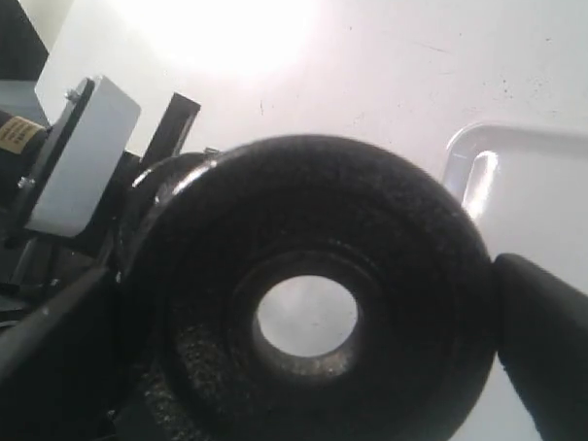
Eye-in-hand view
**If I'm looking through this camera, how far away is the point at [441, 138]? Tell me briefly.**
About 39.6 centimeters from the camera.

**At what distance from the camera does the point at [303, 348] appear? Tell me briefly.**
Somewhere near 45.4 centimeters.

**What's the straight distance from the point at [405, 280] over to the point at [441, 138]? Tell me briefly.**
My estimate is 32.0 centimeters.

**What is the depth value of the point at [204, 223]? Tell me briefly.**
It's about 9.9 centimeters away.

